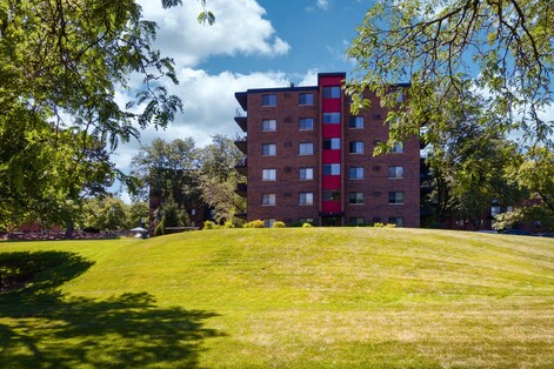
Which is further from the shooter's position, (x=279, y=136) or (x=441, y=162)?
(x=279, y=136)

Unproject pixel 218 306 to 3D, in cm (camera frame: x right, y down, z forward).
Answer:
(-208, 434, 1379)

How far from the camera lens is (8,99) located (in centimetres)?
808

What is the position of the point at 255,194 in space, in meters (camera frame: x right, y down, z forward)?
(-2.47, 1.21, 46.21)

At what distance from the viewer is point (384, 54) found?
9355 millimetres

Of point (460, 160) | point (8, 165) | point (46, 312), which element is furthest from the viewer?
point (46, 312)

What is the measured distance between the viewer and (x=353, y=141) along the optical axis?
149 ft

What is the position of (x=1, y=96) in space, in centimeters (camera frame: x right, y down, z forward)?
(-550, -175, 789)

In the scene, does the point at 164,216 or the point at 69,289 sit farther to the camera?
the point at 164,216

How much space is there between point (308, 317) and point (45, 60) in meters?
8.84

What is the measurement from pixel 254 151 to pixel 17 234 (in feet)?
130

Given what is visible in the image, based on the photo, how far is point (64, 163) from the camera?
8472mm

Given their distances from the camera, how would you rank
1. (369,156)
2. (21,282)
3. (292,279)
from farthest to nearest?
(369,156) → (21,282) → (292,279)

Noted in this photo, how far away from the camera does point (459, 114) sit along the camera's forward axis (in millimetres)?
9336

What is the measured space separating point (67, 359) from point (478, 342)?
7549mm

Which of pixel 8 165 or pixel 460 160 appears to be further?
pixel 460 160

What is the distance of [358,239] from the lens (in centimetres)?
2430

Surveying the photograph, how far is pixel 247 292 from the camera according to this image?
16.7 metres

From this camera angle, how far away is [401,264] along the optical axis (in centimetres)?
1932

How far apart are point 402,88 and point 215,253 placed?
15.8 meters

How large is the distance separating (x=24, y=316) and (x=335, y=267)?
12892mm

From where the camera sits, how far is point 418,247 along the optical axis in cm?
2265

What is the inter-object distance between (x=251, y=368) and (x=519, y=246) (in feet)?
82.1
